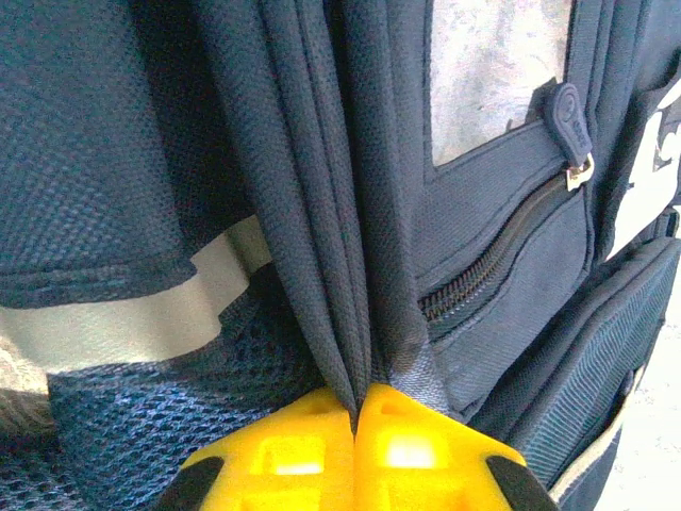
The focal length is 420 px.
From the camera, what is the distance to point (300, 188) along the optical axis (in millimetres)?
74

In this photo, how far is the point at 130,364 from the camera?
0.075 meters

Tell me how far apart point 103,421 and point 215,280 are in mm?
33

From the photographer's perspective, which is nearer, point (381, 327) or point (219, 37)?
point (219, 37)

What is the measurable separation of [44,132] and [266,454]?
0.060 metres

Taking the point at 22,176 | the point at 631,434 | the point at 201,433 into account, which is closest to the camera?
the point at 22,176

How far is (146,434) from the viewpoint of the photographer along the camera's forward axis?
3.11 inches

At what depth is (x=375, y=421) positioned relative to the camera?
7.4 centimetres

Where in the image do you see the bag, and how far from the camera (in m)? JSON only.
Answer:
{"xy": [319, 213], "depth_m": 0.075}

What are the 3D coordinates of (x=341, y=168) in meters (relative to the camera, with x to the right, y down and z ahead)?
(-0.001, -0.016, 0.077)

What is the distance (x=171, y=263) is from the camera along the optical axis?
0.073 meters

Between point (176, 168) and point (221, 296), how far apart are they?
1.02 inches

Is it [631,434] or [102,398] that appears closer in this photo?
[102,398]

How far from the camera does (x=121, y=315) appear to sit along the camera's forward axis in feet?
0.235

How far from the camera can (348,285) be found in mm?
83

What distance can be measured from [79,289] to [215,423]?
1.45 inches

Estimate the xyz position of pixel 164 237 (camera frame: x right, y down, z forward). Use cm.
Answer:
(-3.1, -0.3, 7.2)

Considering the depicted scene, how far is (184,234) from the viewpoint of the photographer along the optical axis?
0.077 m
